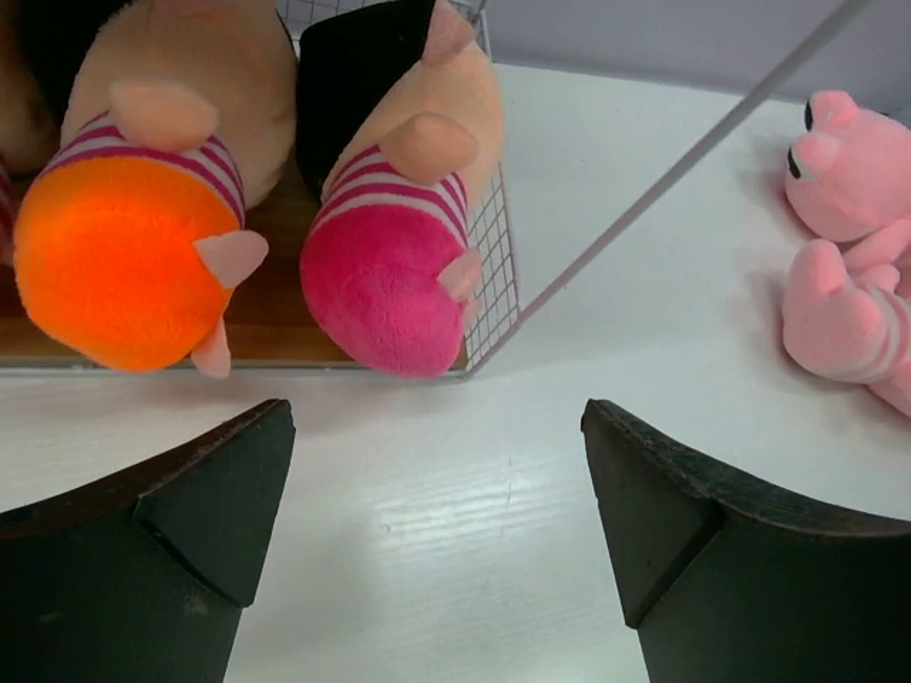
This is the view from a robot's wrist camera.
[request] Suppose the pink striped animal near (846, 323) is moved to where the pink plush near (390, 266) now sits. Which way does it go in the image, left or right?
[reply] Left.
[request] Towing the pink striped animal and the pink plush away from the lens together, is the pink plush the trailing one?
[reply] Yes.
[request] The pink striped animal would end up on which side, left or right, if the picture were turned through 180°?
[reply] Left.
